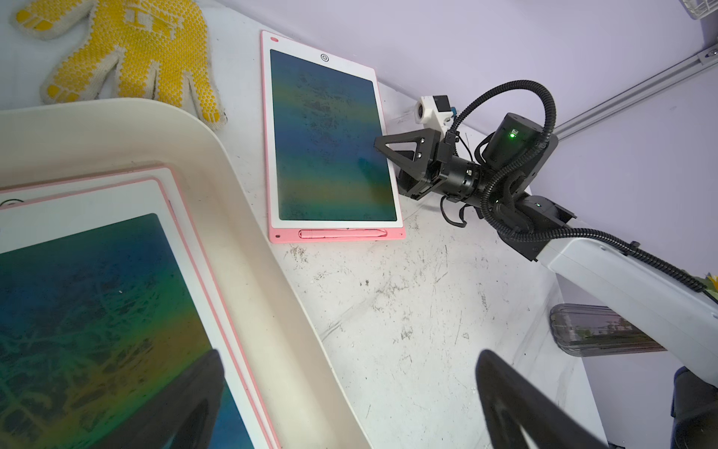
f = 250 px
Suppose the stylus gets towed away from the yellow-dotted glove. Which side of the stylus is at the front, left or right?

Right

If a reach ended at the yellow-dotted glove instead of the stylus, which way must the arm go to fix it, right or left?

Right

